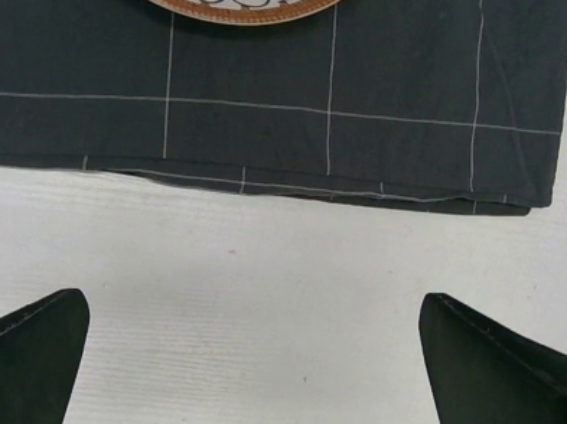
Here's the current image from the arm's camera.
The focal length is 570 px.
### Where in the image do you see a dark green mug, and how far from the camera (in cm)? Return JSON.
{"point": null, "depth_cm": null}

### Checking: how far is point x=387, y=193 from my camera right now? (Unit: cm) Return JSON.
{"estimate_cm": 35}

### Depth ordering question: the plate at x=251, y=13 in front of point x=391, y=375 relative to the camera? Return JSON.
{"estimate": true}

